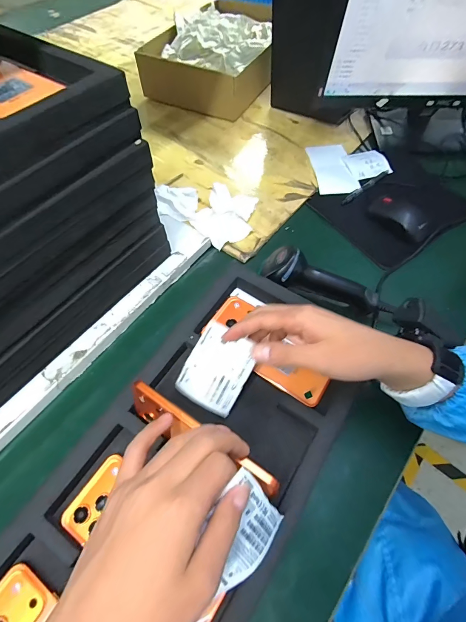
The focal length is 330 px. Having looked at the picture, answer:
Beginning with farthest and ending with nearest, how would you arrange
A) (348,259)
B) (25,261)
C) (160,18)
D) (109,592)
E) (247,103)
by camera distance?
(160,18) > (247,103) > (348,259) > (25,261) > (109,592)

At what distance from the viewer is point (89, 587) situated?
18.9 cm

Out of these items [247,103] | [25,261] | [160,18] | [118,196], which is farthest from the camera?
[160,18]

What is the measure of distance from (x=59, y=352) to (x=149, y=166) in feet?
0.869

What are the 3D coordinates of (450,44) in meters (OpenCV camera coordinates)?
(0.372, -0.455, 0.556)

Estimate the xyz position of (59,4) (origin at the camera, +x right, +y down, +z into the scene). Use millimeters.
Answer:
(-732, -1294, 1374)

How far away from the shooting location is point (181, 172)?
0.643 meters

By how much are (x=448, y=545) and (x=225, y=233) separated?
0.552 m

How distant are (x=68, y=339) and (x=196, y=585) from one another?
0.340m

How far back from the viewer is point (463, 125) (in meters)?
0.701

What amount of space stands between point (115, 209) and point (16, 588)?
0.375m

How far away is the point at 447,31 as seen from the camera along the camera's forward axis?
1.757 ft

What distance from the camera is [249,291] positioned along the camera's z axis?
45.1 centimetres

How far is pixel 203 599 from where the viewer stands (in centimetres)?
18.7

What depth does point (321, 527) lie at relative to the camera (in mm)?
342

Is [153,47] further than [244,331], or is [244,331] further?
[153,47]

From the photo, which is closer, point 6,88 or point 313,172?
point 6,88

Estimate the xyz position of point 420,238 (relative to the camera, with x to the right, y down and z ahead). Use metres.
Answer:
(0.311, -0.121, 0.541)

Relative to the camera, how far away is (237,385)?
35.1 cm

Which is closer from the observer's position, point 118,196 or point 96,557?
point 96,557

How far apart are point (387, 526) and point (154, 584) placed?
40.7 centimetres

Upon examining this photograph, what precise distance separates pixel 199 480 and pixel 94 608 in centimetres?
8.4

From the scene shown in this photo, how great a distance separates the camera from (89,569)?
19.4 cm
